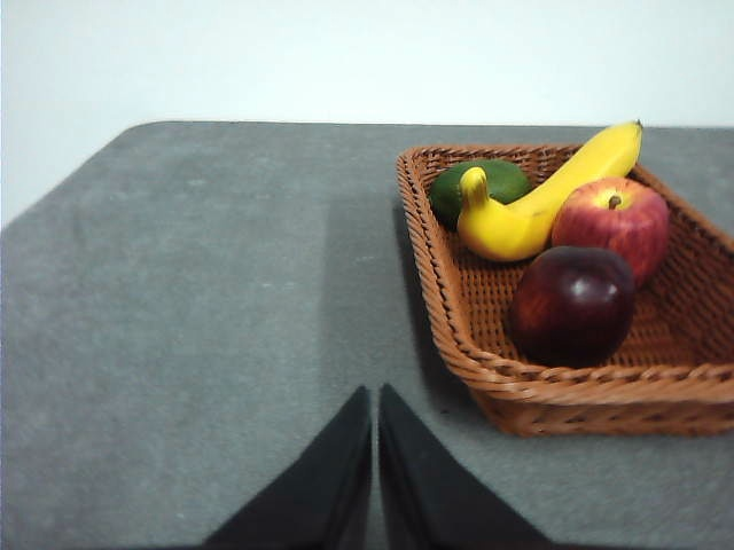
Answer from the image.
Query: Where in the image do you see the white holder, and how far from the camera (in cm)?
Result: not in this picture
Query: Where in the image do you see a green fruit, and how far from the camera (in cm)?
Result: 505,180, 40 cm
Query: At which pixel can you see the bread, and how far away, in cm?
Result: no bread visible
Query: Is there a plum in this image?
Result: yes
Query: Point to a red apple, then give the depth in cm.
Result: 614,224, 31 cm
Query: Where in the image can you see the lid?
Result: not in this picture
